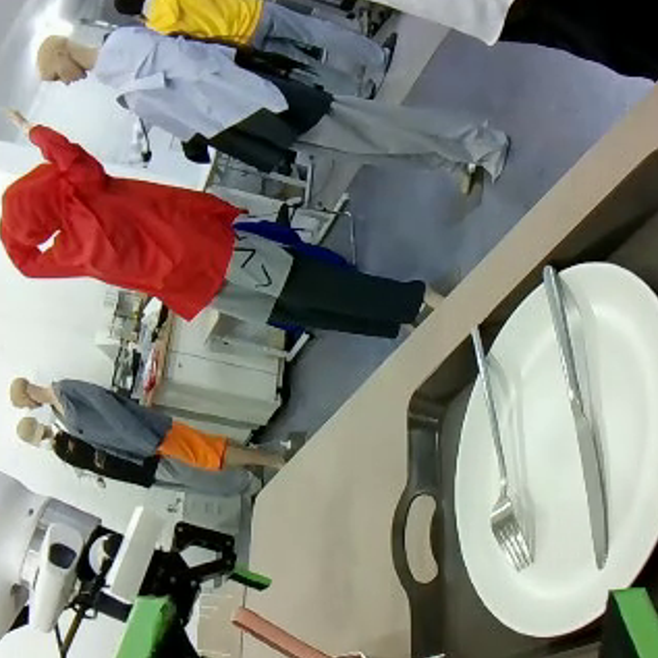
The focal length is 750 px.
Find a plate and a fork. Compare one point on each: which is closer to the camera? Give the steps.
Plate: pixel (627, 353), depth: about 46.7 cm
Fork: pixel (503, 519), depth: about 54.5 cm
Depths: 46.7 < 54.5
Closer to the camera: plate
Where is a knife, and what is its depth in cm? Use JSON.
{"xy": [592, 463], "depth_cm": 47.5}
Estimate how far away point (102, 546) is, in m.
0.588
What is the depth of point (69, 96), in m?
4.481
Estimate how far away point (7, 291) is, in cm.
500.5
